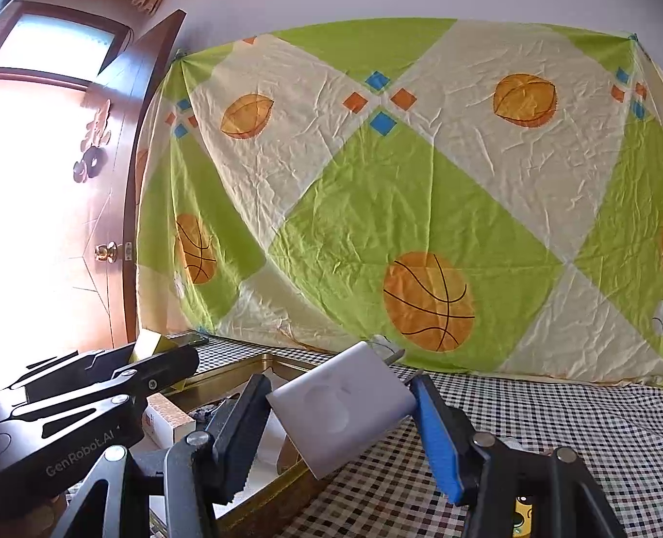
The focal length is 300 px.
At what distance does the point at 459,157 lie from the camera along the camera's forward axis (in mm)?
436

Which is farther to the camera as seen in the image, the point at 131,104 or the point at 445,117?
the point at 131,104

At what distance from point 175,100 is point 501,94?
0.808 meters

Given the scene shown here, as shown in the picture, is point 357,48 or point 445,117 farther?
point 357,48

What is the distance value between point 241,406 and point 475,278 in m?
0.429

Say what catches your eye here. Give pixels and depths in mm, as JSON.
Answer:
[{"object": "tilted white box", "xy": [340, 413], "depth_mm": 95}]

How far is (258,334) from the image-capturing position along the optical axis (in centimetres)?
60.6

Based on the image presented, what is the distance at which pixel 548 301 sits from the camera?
0.383 metres

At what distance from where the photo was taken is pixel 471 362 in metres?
0.438

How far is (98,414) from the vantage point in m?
0.071

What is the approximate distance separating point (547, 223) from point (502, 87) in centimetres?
26.1

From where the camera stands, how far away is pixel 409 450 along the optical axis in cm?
26.1

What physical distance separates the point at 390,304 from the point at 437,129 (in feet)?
1.025

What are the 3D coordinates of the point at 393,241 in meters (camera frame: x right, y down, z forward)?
(0.100, -0.046, 0.479)

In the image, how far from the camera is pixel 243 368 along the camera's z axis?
0.388m

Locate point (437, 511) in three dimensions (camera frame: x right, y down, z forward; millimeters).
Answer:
(85, 192, 169)

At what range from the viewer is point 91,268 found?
0.801 m

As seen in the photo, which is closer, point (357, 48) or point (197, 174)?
point (357, 48)
